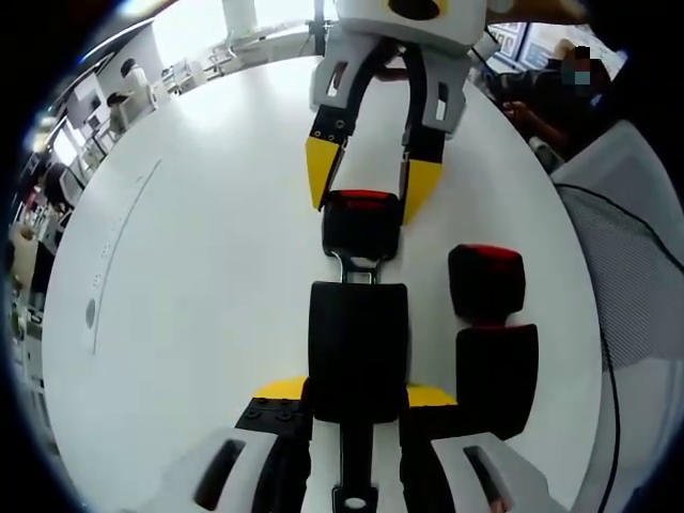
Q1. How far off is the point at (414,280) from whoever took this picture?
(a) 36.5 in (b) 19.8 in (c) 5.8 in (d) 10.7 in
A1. c

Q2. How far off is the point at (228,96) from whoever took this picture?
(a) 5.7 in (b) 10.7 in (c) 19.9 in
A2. b

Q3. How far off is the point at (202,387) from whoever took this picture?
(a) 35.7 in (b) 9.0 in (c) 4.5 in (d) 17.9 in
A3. c

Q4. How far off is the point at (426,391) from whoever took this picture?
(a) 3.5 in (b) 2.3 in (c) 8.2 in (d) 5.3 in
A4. a

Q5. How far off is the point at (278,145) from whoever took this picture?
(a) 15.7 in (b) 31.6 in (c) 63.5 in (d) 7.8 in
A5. d

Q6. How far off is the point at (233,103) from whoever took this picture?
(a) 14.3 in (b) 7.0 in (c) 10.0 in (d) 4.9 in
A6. c

